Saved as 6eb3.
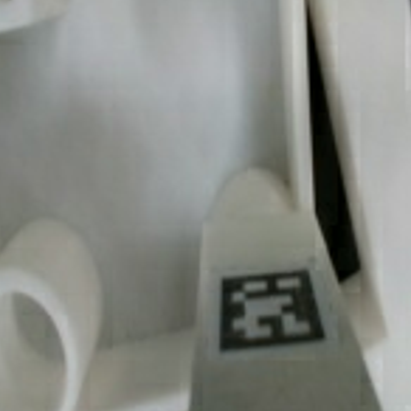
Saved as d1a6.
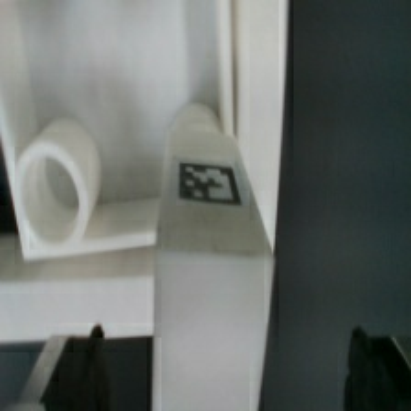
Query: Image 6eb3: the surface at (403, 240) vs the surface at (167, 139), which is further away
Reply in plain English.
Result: It's the surface at (167, 139).
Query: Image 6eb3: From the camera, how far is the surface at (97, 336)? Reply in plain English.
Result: I'd estimate 153 mm.
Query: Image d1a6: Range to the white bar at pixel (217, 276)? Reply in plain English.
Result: 77 mm, roughly.
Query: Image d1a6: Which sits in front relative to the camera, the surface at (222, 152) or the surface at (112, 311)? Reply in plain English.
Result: That would be the surface at (222, 152).
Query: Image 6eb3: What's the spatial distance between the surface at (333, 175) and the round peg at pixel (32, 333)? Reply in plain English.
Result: approx 103 mm
